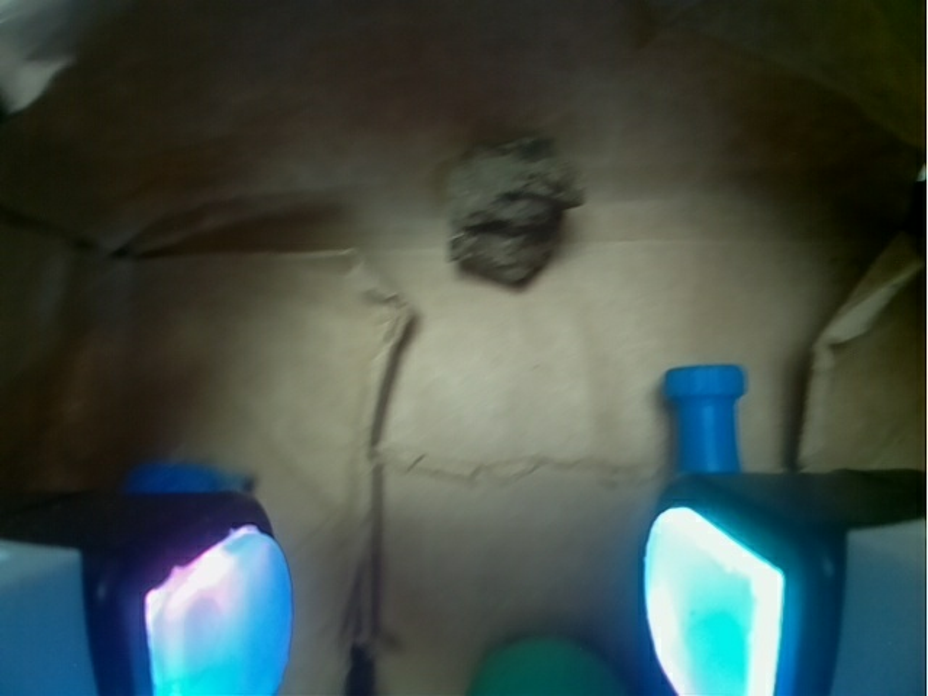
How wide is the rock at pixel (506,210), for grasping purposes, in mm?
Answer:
Approximately 28 mm
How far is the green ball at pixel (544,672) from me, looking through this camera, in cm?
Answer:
Approximately 9.6 cm
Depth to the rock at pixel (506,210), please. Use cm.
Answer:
Approximately 11.0 cm
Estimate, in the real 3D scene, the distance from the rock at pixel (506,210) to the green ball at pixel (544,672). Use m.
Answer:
Approximately 0.100 m
